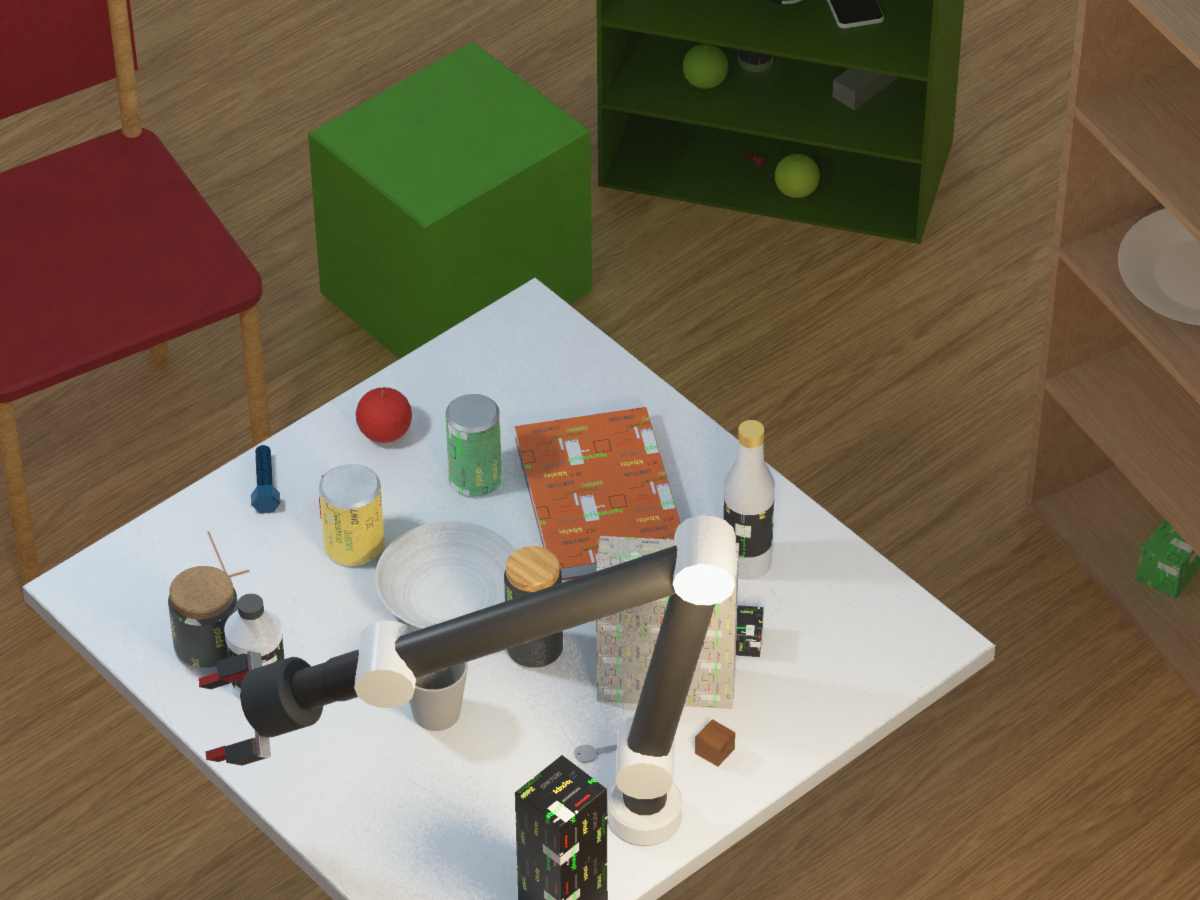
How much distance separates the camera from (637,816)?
14.527 ft

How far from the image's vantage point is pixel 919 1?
20.059ft

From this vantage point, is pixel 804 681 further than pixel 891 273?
No

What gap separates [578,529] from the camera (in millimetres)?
4751

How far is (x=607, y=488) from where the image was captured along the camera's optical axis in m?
4.798

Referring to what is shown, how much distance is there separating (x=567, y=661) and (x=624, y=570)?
0.502m

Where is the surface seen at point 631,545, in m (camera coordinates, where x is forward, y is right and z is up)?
(4.464, 0.036, -0.109)

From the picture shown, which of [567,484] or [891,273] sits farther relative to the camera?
[891,273]

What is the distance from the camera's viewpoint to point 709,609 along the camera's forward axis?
4.180m

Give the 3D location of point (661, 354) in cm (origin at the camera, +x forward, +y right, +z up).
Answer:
(606.9, 9.5, 14.8)

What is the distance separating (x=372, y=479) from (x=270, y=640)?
0.271 m

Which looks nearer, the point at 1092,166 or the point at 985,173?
the point at 1092,166

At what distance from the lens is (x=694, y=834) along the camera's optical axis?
14.613 ft

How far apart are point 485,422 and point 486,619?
591mm

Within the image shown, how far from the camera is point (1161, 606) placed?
5682 millimetres

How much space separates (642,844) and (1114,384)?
148.0 cm

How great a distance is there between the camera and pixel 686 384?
19.761 feet
